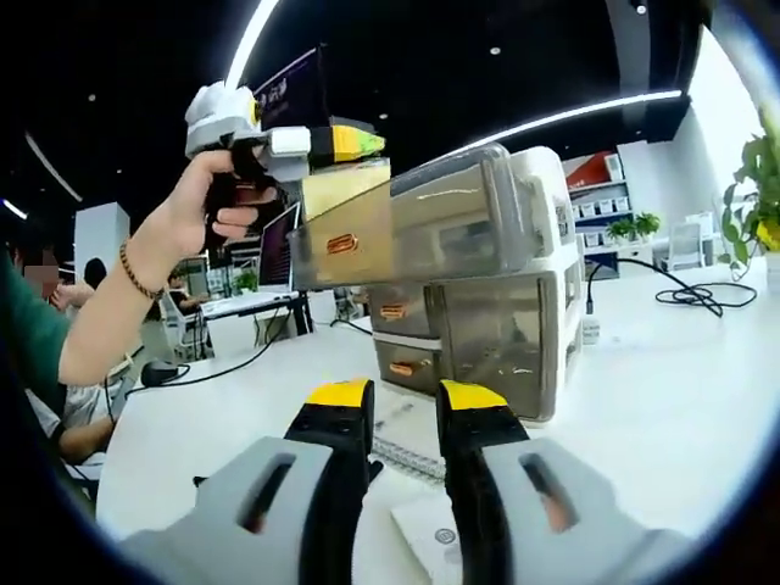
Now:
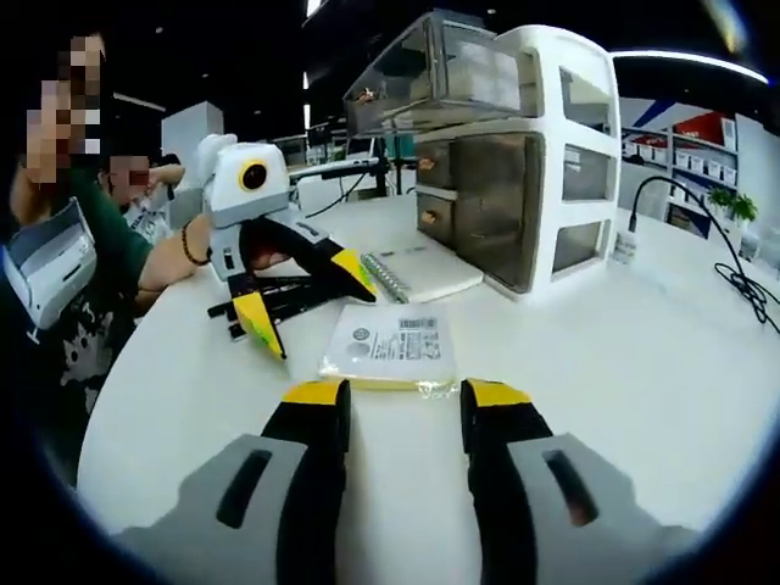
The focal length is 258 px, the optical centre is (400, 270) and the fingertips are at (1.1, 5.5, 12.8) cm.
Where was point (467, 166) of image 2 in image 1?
[452, 310]
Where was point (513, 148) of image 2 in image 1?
[515, 285]
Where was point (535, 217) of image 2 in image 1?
[555, 351]
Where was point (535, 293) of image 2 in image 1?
[557, 413]
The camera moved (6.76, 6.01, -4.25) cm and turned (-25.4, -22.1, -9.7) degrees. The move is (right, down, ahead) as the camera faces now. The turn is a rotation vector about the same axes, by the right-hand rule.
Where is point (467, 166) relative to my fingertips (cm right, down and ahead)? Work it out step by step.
Same point in image 1: (452, 310)
Lens distortion: small
With the camera's turn undone = (452, 310) rotated by (25.4, 22.1, 9.7) degrees = (576, 209)
Disparity in x = 576 - 467 = 109 px
Pixels from centre = 576 - 400 = 176 px
Depth = (focal length · move right - pixels from centre · move ahead) / disparity = (258 · 6.76 - 176 · (-4.25)) / 109 = (1744.08 - (-748)) / 109 = 2492.08 / 109 = 22.9 cm
Right of the camera ≈ 6.4 cm
Down from the camera ≈ -10.0 cm
From the fingertips = (right, down, depth) - fingertips = (6.4, -10.0, 22.9) - (1.1, 5.5, 12.8) = (5.3, -15.5, 10.1) cm
If I closed now, would that point be between the fingertips? no
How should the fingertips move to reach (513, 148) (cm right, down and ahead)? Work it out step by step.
Same point in image 1: (515, 285)
Lens distortion: noticeable, but triangulation still works here
With the camera's turn undone = (515, 285) rotated by (25.4, 22.1, 9.7) degrees = (690, 189)
Disparity in x = 690 - 513 = 177 px
Pixels from centre = 690 - 400 = 290 px
Depth = (focal length · move right - pixels from centre · move ahead) / disparity = (258 · 6.76 - 290 · (-4.25)) / 177 = (1744.08 - (-1232.5)) / 177 = 2976.58 / 177 = 16.8 cm
Right of the camera ≈ 8.6 cm
Down from the camera ≈ -9.4 cm
From the fingertips = (right, down, depth) - fingertips = (8.6, -9.4, 16.8) - (1.1, 5.5, 12.8) = (7.5, -14.9, 4.0) cm
If I closed now, would that point be between the fingertips? no
